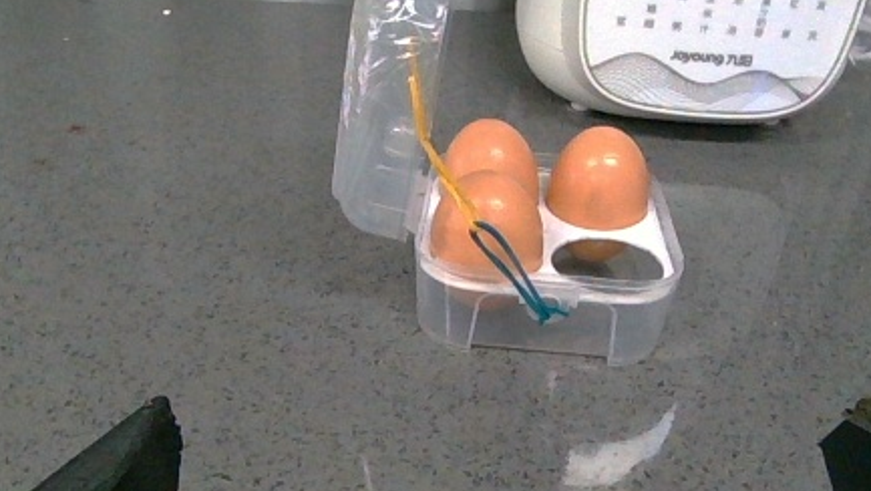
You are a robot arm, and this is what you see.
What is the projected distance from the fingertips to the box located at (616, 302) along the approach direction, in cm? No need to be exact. Approximately 16 centimeters.
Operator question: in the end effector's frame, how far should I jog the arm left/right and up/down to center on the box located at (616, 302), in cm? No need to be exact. Right: 6 centimeters, down: 9 centimeters.
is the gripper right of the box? Nope.
